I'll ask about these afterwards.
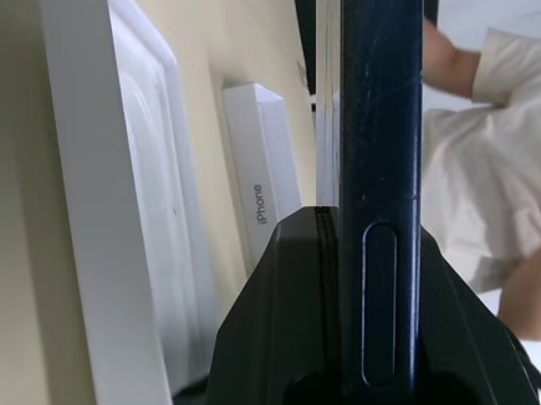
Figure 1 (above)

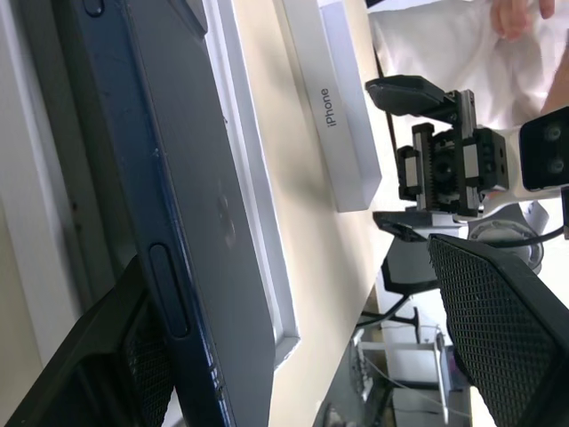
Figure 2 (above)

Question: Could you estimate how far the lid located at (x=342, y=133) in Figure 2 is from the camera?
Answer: 29 centimeters.

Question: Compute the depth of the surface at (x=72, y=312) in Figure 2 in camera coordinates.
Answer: 9 centimeters.

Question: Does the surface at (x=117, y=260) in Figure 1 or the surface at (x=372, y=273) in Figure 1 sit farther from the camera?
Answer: The surface at (x=117, y=260) in Figure 1.

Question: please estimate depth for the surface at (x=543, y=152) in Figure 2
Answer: 19 centimeters.

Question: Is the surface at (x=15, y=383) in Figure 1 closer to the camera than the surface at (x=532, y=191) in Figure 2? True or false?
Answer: True.

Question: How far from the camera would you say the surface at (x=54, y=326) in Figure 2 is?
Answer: 8 centimeters.

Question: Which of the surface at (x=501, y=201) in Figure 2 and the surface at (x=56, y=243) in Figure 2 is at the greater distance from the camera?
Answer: The surface at (x=501, y=201) in Figure 2.

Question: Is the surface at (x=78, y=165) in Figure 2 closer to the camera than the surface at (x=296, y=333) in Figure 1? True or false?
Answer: False.

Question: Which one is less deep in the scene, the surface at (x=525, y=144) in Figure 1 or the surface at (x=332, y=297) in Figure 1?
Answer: The surface at (x=332, y=297) in Figure 1.

